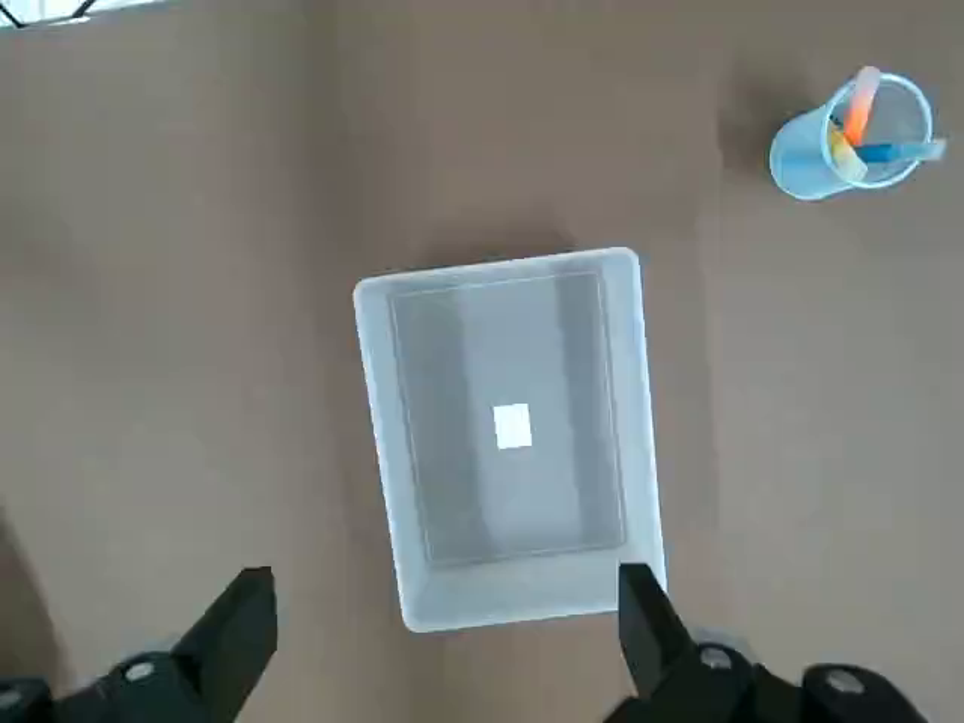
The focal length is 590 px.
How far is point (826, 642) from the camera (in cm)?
62.8
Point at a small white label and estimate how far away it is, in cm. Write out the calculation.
Position in the image: (514, 433)
Edge pixels: (510, 406), (514, 448)
Apparent size = √((514 − 510)² + (448 − 406)²) = 42 px
Physical size ≈ 4.4 cm
Distance from the camera = focal length × physical size / apparent size = 590 × 4.4 / 42 = 61.8 cm
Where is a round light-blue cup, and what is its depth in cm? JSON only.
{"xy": [805, 172], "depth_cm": 51.8}
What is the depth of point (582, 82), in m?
0.556
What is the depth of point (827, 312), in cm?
58.2
